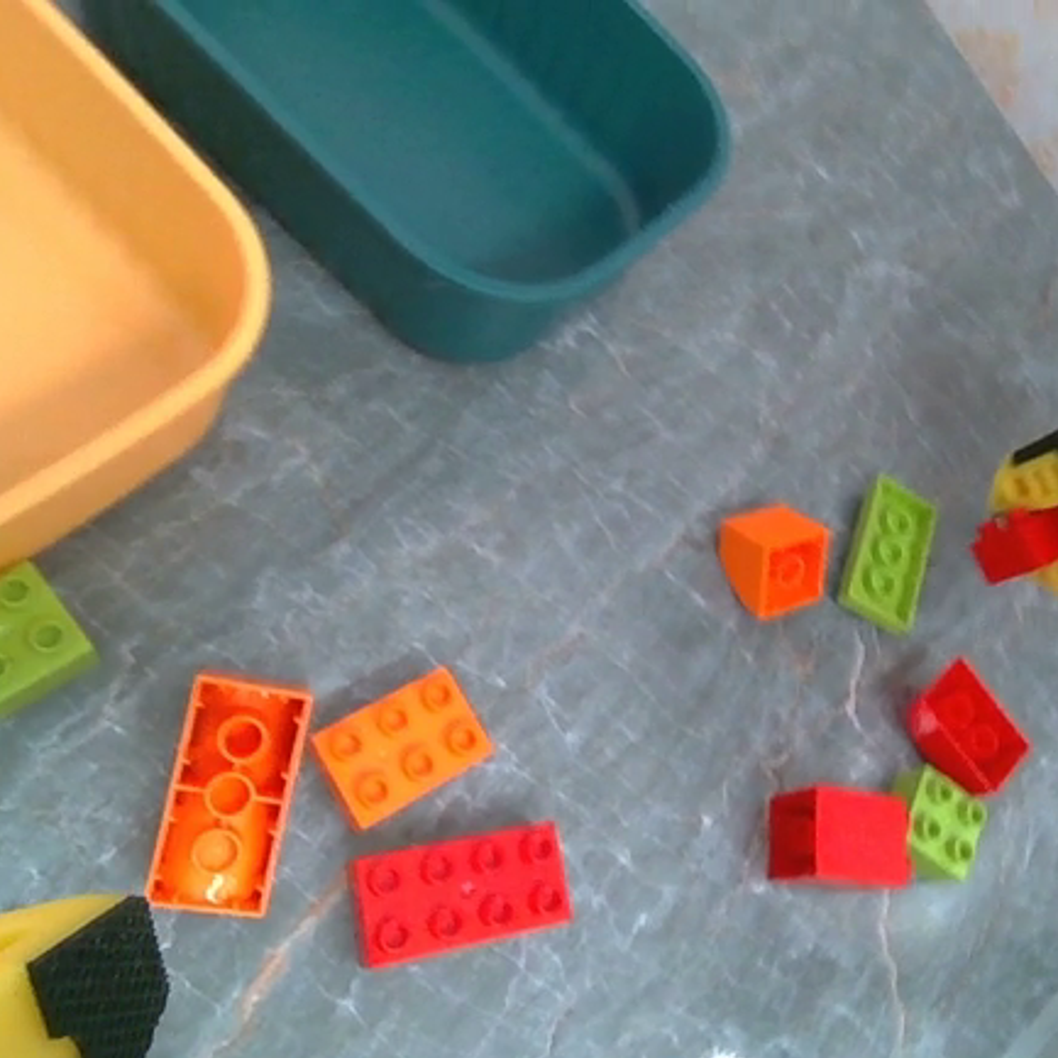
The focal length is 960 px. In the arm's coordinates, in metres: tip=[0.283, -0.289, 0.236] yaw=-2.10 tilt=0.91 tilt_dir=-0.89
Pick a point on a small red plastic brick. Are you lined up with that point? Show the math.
Small red plastic brick: pixel (441, 897)
Where the gripper would land if lowered straight down: (321, 963)
Gap right in the image ≈ 0.031 m
Gap up in the image ≈ 0.018 m
Image right, in the arm's axes = (cos(yaw), sin(yaw)) = (cos(-2.10), sin(-2.10)) = (-0.505, -0.863)
Image up, in the arm's axes = (-sin(yaw), cos(yaw)) = (0.863, -0.505)
Move = gap right × image right + gap up × image up = 0.031 × (-0.505, -0.863) + 0.018 × (0.863, -0.505) = (0.000, -0.036) m
New position = tip + move = (0.283, -0.289) + (0.000, -0.036) = (0.283, -0.325) m
Length of the move = √(0.000² + (-0.036)²) = 0.036 m
Lined up (within 0.02 m)? 0.036 ≥ 0.02, so no
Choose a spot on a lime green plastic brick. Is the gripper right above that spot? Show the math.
Lime green plastic brick: pixel (6, 636)
Where the gripper would land if lowered straight down: (321, 963)
Gap right in the image ≈ -0.096 m
Gap up in the image ≈ 0.085 m
Image right, in the arm's axes = (cos(yaw), sin(yaw)) = (cos(-2.10), sin(-2.10)) = (-0.505, -0.863)
Image up, in the arm's axes = (-sin(yaw), cos(yaw)) = (0.863, -0.505)
Move = gap right × image right + gap up × image up = -0.096 × (-0.505, -0.863) + 0.085 × (0.863, -0.505) = (0.122, 0.040) m
New position = tip + move = (0.283, -0.289) + (0.122, 0.040) = (0.405, -0.249) m
Length of the move = √(0.122² + 0.040²) = 0.128 m
Lined up (within 0.02 m)? 0.128 ≥ 0.02, so no
